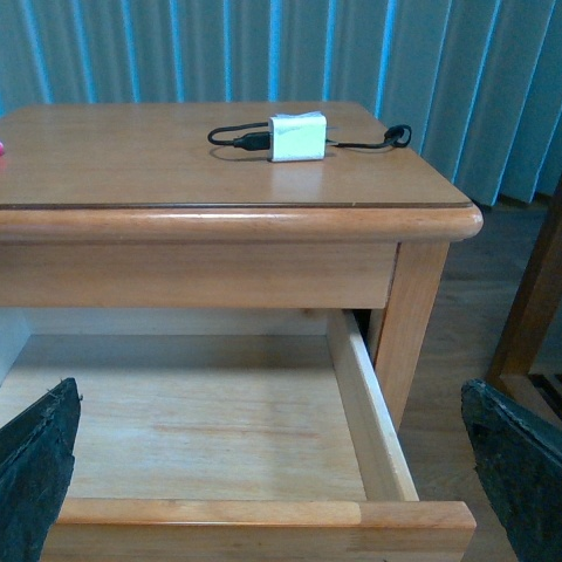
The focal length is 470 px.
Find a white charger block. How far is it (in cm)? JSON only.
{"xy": [297, 135], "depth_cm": 39.7}
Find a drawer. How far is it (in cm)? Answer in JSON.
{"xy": [238, 439], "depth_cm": 39.9}
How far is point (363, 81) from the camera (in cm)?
128.7
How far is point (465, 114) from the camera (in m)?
1.301
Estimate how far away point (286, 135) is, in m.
0.396
